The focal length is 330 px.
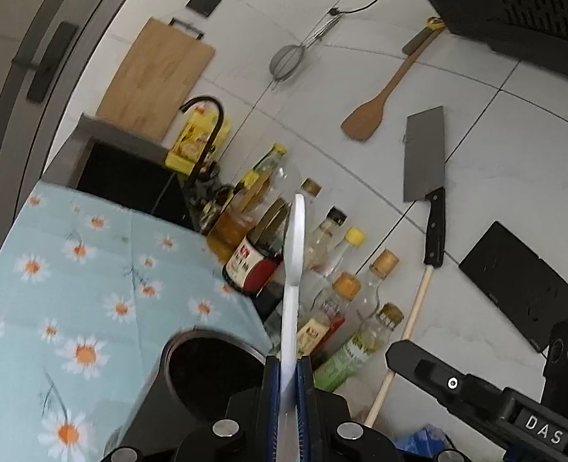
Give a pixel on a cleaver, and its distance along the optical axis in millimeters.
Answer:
(426, 165), 504 millimeters

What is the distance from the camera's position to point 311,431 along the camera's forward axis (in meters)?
0.073

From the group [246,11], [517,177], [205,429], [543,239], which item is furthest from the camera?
[246,11]

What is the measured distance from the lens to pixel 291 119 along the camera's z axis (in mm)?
897

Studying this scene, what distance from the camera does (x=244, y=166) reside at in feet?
3.337

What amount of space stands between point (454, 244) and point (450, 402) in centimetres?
34.7

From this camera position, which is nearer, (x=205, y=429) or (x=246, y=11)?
(x=205, y=429)

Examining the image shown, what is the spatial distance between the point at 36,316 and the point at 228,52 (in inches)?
38.71

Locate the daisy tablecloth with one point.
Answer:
[41,334]

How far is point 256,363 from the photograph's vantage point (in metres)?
0.246

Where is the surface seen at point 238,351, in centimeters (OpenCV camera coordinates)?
(-3.7, 9.5, 24.7)

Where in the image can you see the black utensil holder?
[204,382]

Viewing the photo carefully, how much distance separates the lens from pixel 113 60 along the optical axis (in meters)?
0.844

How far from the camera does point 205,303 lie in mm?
541

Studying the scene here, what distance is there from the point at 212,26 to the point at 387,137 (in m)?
0.725

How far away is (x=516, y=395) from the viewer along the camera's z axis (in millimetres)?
103

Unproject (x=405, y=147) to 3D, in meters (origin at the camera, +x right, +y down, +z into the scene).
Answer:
(0.219, -0.159, 0.555)

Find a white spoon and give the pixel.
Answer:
[295, 260]

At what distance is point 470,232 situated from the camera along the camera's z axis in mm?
421

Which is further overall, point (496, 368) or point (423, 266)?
point (423, 266)

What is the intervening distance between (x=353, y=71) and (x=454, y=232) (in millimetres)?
533
